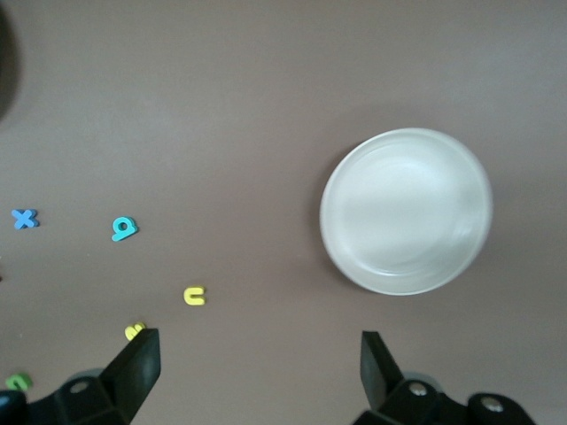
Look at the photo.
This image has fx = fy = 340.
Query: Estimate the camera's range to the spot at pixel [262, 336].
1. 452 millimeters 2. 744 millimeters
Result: 1
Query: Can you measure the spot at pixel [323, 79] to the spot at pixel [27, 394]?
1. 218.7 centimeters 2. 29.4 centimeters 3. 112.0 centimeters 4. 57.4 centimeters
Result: 4
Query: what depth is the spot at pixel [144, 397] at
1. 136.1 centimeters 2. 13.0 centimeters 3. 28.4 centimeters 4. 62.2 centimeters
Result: 2
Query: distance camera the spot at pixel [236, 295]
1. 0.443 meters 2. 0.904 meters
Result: 1
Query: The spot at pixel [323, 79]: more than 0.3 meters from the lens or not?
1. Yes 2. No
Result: 1
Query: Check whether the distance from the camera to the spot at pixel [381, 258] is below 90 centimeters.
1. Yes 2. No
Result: 1
